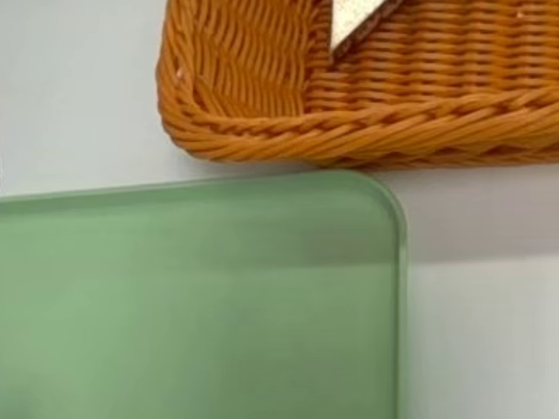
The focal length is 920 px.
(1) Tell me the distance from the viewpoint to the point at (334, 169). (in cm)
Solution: Depth: 41.1 cm.
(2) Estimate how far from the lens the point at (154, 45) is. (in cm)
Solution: 49.4 cm.
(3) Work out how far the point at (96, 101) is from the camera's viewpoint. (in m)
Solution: It's roughly 0.485 m from the lens.
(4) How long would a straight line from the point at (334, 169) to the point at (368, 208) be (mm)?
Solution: Straight line: 24 mm.
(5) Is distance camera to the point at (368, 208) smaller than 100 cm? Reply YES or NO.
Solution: YES.
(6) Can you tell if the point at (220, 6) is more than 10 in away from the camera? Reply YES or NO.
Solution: YES.
